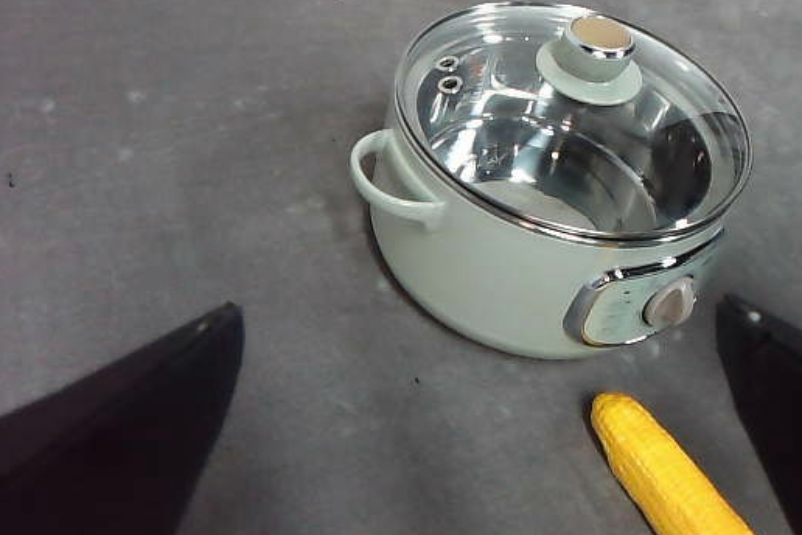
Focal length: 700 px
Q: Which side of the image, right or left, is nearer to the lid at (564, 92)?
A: right
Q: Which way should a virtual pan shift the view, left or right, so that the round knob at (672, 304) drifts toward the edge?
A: left
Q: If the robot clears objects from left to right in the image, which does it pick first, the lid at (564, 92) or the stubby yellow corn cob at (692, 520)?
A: the lid
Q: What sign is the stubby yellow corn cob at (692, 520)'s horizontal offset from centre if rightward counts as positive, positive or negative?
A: positive
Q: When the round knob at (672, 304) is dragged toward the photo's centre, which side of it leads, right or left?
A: left
